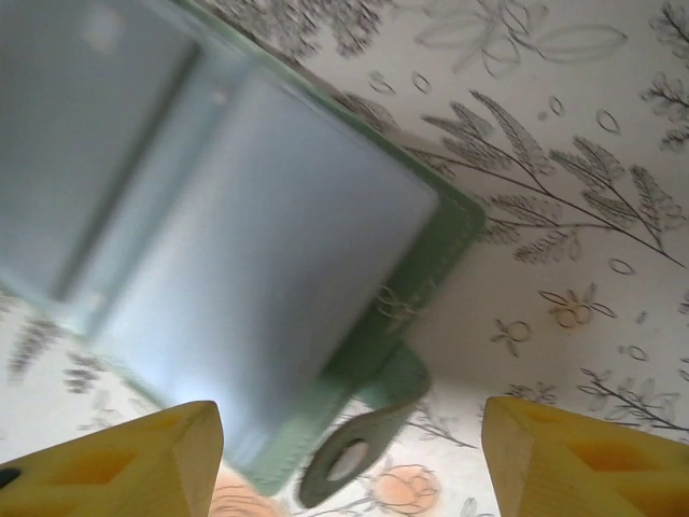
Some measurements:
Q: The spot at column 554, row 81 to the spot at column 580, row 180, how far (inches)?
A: Around 1.0 in, point to point.
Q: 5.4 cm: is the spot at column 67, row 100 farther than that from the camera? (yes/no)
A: Yes
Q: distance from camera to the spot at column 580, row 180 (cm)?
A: Somewhere near 10.7 cm.
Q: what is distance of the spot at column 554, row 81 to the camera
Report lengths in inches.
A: Its depth is about 4.1 in.
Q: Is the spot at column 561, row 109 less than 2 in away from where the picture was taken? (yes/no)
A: No
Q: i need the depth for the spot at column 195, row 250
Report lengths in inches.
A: The camera is 4.9 in from the spot at column 195, row 250.
